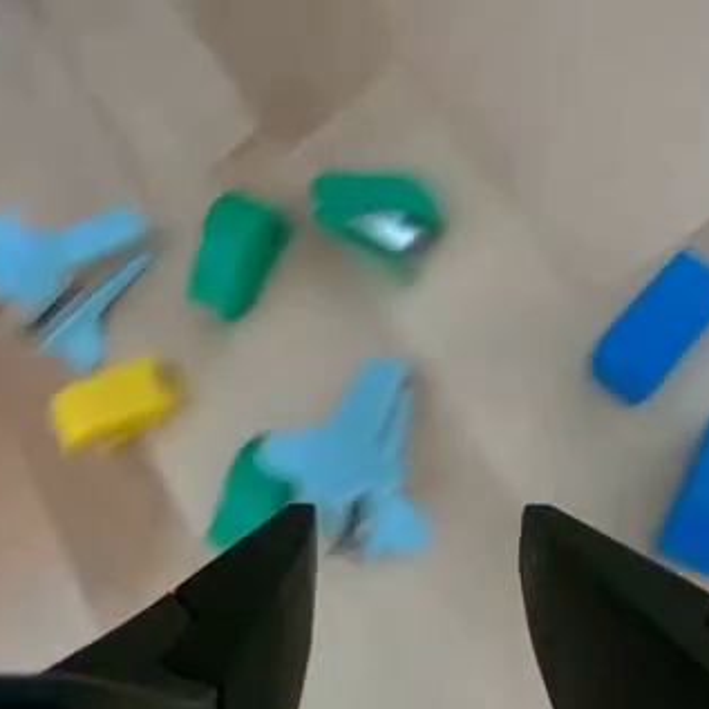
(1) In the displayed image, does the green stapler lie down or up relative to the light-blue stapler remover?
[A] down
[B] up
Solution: B
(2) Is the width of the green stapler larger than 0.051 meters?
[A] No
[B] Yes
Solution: A
